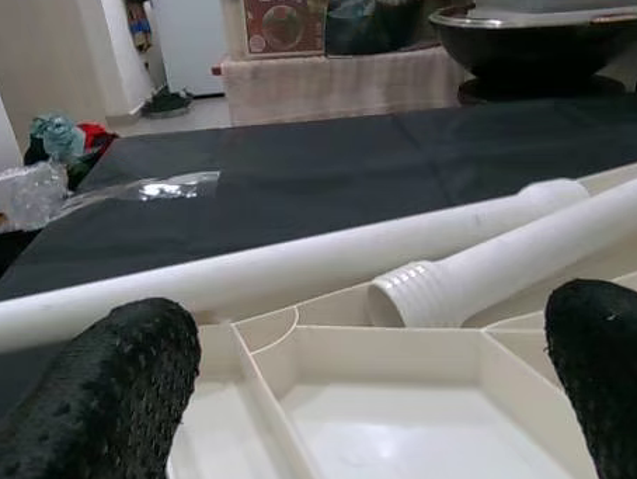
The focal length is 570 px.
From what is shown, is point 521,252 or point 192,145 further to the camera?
point 192,145

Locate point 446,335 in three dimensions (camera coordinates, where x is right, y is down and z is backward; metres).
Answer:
(0.061, 0.045, -0.267)

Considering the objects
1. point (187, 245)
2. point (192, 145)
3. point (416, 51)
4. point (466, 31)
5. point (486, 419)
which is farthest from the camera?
point (416, 51)

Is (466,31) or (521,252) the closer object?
(521,252)

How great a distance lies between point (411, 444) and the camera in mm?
231

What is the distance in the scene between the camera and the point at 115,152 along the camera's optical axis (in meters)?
0.673

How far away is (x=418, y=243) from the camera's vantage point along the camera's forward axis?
331 mm

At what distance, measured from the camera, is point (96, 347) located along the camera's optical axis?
3.06 inches

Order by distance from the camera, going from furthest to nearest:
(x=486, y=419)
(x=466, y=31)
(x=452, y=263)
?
(x=466, y=31)
(x=452, y=263)
(x=486, y=419)

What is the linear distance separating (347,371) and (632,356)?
0.202 meters

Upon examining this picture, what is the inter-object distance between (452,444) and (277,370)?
0.285 feet

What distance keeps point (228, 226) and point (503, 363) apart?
0.258 m

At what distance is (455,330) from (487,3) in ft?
2.698

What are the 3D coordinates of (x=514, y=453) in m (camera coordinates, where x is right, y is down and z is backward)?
(0.079, 0.086, -0.223)

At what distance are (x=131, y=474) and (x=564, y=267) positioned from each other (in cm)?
30.4

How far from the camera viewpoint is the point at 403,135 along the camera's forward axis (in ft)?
2.094

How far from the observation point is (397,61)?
44.91 inches

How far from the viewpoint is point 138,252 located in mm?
424

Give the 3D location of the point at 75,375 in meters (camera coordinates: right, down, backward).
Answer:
(-0.030, 0.017, -0.071)

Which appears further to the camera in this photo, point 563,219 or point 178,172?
point 178,172

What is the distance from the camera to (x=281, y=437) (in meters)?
0.238

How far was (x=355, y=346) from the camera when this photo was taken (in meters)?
0.270

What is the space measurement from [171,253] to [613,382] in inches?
14.65
